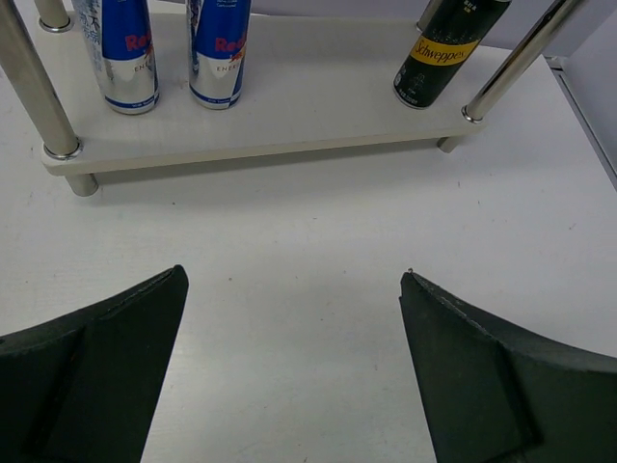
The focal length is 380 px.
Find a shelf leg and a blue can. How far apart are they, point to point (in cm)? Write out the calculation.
Shelf leg: pixel (478, 105), depth ≈ 46.1 cm
Blue can: pixel (217, 21), depth ≈ 29.9 cm
Difference in the image plane ≈ 28.3 cm
Depth difference = 46.1 - 29.9 = 16.2 cm
Distance = √(difference in the image plane² + depth difference²) = √(28.3² + 16.2²) = 32.6 cm
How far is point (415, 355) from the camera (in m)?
0.129
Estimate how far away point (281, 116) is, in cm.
40.5
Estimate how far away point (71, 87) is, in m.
0.357
